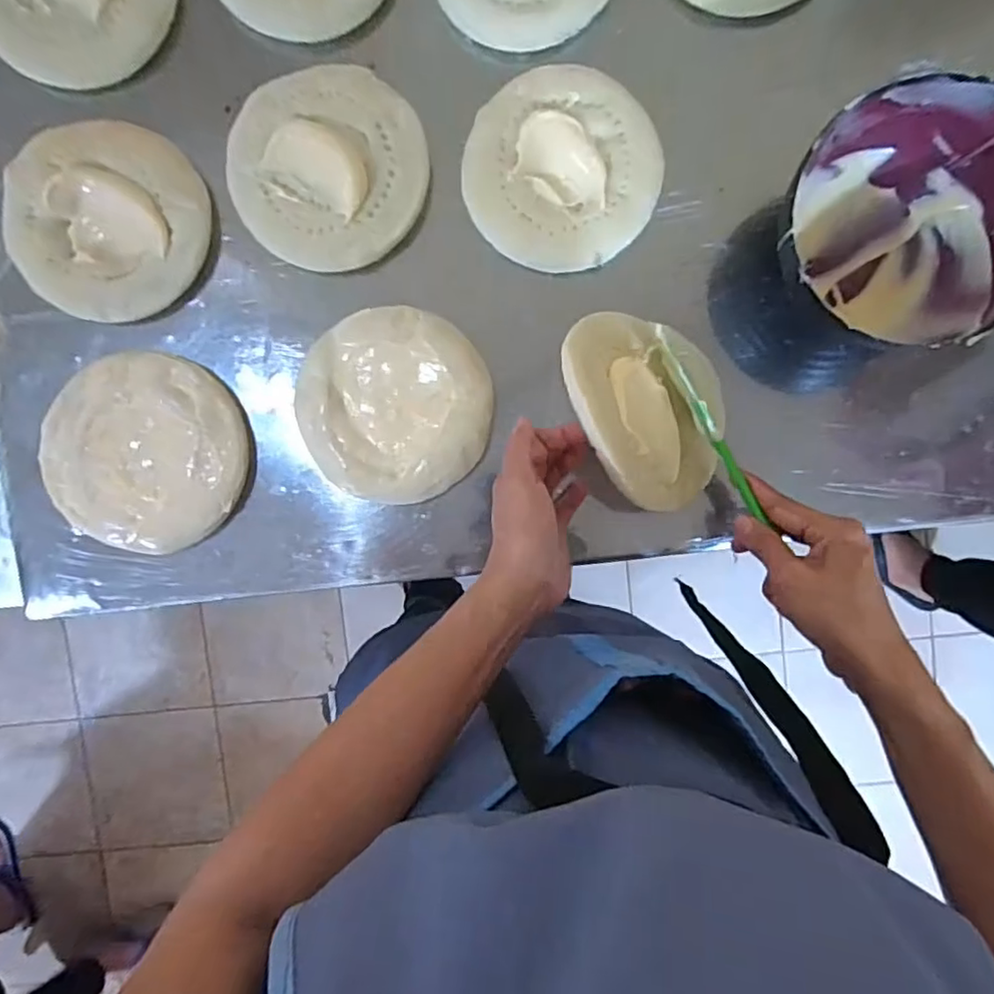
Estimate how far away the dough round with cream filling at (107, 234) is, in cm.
45.7
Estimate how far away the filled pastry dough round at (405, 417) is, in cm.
47.3
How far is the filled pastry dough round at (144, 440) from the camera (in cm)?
47.2
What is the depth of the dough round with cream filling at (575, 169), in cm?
45.6
